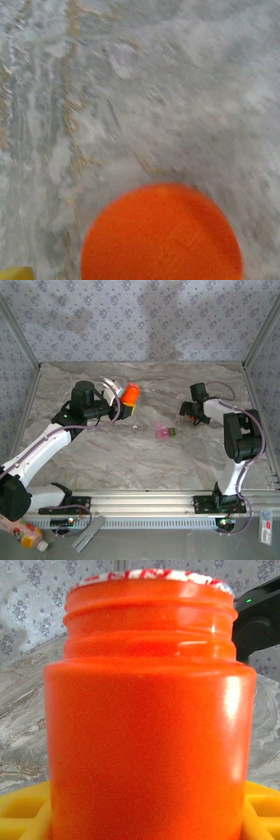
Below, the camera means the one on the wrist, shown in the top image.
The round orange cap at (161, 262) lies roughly 12 millimeters from the fingertips.
